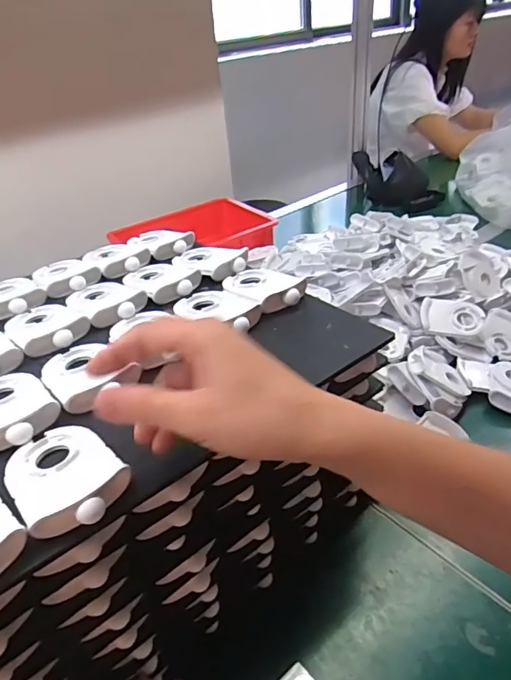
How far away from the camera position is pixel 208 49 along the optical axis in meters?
1.261

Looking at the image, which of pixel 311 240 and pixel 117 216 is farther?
pixel 117 216

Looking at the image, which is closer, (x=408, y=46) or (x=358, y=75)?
(x=358, y=75)

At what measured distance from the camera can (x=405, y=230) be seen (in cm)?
92.4

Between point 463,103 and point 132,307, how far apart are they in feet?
5.402

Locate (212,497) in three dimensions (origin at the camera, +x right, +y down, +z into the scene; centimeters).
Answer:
(-3.0, 11.1, 34.3)

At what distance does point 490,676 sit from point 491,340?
432 millimetres

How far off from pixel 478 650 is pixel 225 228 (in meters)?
0.896

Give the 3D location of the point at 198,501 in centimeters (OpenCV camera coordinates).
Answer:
(-3.9, 11.2, 33.5)

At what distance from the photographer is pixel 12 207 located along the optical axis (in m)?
1.226

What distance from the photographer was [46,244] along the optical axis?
1.320 meters

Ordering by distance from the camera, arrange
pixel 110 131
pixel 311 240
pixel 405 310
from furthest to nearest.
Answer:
pixel 110 131
pixel 311 240
pixel 405 310

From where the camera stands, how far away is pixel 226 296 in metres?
0.451

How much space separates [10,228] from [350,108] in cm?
93.8

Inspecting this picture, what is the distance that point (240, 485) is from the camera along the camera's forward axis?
0.355m

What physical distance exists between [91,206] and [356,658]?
1271 mm

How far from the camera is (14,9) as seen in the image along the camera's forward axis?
102.7 centimetres

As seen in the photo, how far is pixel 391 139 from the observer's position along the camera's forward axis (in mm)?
1566

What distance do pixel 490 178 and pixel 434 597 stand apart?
3.412ft

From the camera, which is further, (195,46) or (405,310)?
(195,46)

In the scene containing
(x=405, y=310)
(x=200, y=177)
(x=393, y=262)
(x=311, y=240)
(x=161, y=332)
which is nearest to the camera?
(x=161, y=332)

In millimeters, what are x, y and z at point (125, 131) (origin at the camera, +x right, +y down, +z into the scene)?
(-350, -560, 1305)

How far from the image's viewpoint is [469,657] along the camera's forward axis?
392 millimetres
